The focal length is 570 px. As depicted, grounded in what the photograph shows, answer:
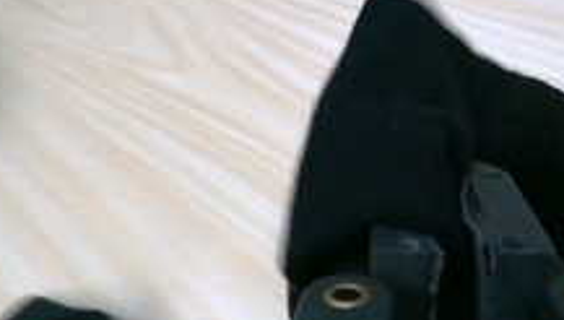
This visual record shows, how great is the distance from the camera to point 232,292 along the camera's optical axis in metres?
0.223

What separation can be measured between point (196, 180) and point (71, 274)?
0.069m

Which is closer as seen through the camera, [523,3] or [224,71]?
[523,3]

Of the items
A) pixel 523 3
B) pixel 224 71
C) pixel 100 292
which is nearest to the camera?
pixel 523 3

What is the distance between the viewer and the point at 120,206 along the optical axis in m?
0.275

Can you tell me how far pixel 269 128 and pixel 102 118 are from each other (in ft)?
0.339

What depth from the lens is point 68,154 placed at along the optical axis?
0.312 meters

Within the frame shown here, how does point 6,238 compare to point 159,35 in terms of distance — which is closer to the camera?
point 6,238

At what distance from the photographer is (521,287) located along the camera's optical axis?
7.1 centimetres

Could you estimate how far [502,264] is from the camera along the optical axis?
0.071 m

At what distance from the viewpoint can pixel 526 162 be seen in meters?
0.130

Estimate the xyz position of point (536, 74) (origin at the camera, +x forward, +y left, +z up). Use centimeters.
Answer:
(20.5, -9.8, 3.3)

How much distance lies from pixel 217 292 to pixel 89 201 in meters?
0.094

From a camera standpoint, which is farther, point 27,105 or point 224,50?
point 27,105

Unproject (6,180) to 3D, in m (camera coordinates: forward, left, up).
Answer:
(0.326, 0.141, -0.011)

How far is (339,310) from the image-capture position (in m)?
0.068

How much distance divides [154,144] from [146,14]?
0.316ft

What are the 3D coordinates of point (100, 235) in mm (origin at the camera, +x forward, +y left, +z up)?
(272, 80, -34)

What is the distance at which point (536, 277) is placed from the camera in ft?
0.231

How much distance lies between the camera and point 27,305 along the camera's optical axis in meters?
0.229

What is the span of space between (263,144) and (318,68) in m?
0.043

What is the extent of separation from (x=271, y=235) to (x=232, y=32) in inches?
4.78

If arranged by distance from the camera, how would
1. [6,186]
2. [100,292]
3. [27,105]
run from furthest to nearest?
[27,105] → [6,186] → [100,292]
